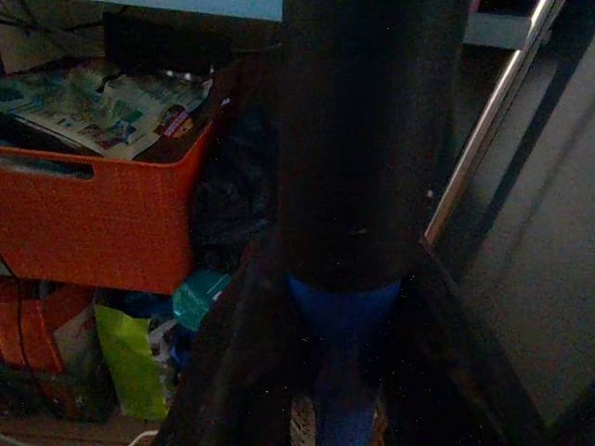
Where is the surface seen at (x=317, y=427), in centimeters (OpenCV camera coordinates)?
(0.4, 4.5, 8.0)

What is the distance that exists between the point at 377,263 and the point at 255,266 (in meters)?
0.022

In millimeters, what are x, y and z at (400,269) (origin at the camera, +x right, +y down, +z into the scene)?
(17, 9, 64)

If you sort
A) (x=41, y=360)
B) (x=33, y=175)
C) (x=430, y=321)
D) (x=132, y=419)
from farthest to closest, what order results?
1. (x=132, y=419)
2. (x=41, y=360)
3. (x=33, y=175)
4. (x=430, y=321)

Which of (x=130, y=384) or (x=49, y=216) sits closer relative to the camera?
(x=49, y=216)

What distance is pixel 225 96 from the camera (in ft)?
1.694

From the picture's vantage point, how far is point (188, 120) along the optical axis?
0.484m

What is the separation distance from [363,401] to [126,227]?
410 millimetres

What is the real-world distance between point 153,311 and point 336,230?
2.039ft

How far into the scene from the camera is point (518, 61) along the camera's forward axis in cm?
32.5

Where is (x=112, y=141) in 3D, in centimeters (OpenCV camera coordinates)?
(-21.6, -8.8, 43.7)

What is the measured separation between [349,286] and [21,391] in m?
0.883

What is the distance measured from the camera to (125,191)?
396 mm

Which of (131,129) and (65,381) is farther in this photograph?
(65,381)

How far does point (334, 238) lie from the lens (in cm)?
5.8

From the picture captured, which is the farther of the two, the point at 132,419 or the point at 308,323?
the point at 132,419

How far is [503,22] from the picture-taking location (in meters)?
0.302

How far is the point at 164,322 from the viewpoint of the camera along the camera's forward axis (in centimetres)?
61.1

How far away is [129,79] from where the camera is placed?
51.9 centimetres

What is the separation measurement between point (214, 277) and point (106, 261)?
0.135 metres

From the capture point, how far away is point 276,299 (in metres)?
0.062

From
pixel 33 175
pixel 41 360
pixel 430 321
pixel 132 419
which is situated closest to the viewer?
pixel 430 321

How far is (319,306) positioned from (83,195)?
16.27 inches
